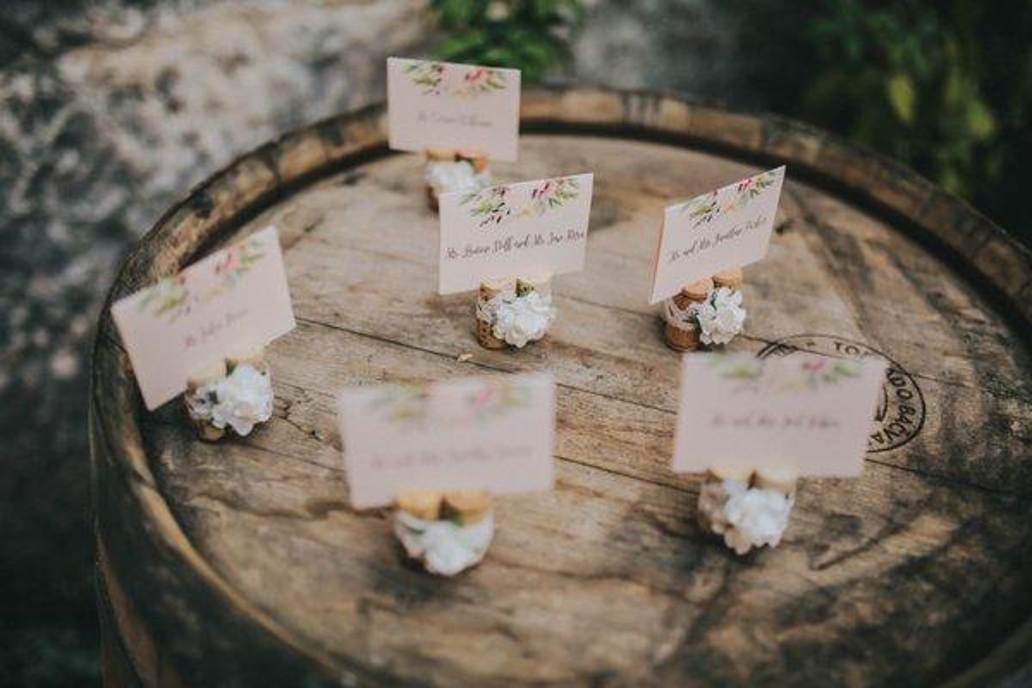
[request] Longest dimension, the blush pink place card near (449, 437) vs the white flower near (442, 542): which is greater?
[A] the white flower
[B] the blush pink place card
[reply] B
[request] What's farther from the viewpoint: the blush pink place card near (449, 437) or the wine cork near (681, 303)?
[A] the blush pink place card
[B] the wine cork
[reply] B
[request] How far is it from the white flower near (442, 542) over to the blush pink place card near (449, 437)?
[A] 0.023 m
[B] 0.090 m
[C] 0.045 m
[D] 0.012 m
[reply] C
